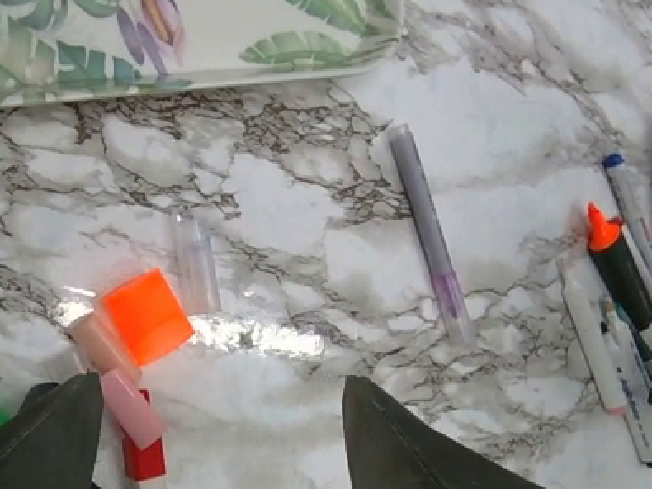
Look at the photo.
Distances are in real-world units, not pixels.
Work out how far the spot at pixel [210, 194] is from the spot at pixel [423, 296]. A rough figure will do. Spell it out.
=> thirteen centimetres
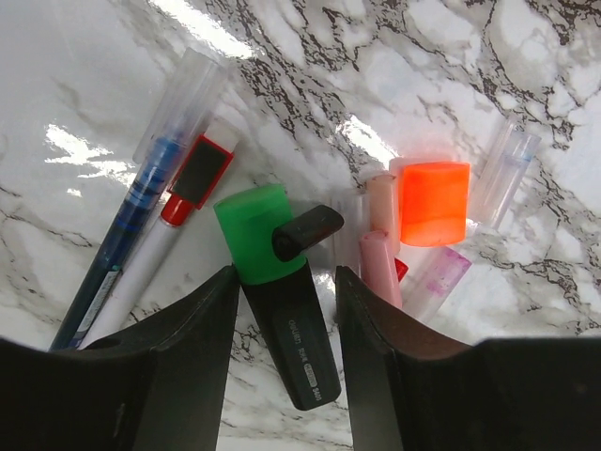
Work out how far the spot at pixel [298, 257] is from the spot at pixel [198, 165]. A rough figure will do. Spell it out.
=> five centimetres
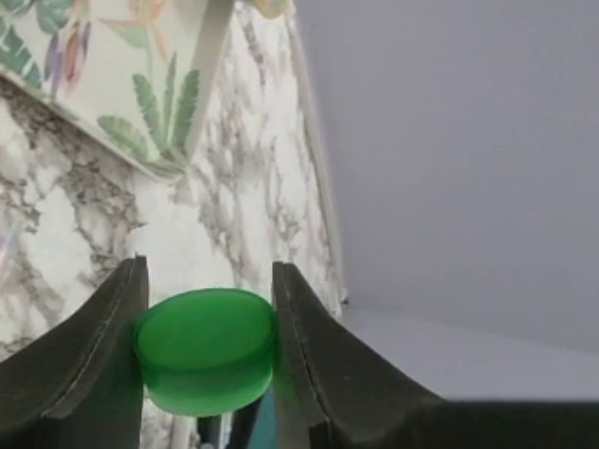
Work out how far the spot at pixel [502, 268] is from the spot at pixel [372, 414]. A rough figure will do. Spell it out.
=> eighty-nine centimetres
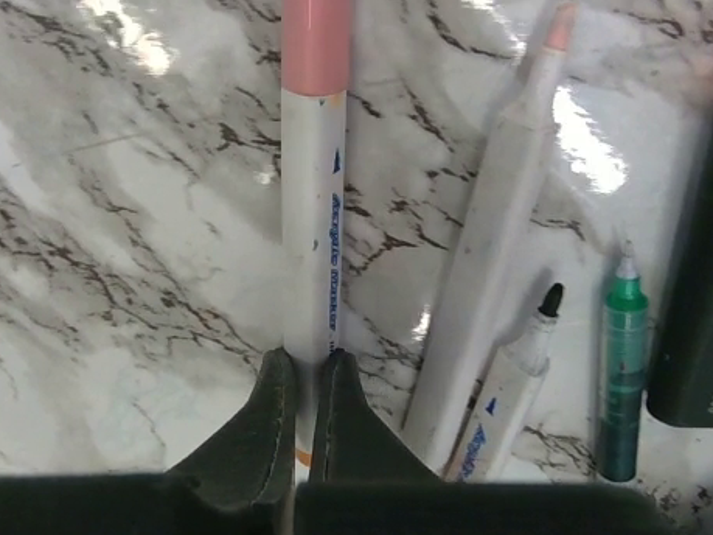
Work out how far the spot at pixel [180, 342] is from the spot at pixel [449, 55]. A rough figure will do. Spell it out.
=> nine centimetres
